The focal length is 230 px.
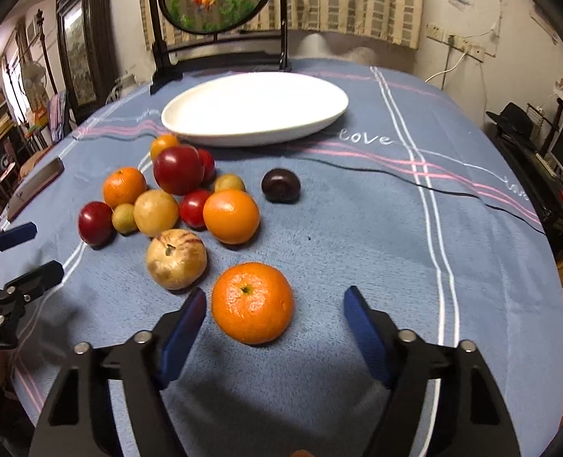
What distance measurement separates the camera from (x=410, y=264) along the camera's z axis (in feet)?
0.472

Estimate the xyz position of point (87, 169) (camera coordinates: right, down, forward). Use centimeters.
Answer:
(-28.7, -8.8, 24.4)

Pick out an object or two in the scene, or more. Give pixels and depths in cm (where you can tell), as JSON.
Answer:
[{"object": "thin black cable", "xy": [441, 191]}, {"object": "lone plum", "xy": [280, 185], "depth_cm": 17.7}, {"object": "pale striped fruit", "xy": [176, 258], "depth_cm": 12.6}, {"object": "empty white oval plate", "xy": [256, 106], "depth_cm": 30.9}, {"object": "mandarin orange", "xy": [252, 302], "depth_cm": 10.3}]

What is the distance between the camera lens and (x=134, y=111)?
1.211 ft

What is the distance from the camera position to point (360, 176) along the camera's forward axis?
203 millimetres

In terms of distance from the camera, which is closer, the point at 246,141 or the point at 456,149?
the point at 246,141

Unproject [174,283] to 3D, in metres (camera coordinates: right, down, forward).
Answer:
(-0.064, 0.033, 0.125)

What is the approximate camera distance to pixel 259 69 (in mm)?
498

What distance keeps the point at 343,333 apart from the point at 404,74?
679mm

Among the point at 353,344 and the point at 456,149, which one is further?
the point at 456,149

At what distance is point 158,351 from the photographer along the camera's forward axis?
63mm

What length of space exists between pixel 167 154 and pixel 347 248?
0.150m

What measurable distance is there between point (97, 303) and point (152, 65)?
1579 millimetres

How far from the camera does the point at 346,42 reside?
0.792m

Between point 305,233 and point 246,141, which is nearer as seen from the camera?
point 305,233

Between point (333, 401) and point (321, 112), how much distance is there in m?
0.311

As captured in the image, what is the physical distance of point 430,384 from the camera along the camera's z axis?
92 mm

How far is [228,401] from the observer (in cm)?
9.6
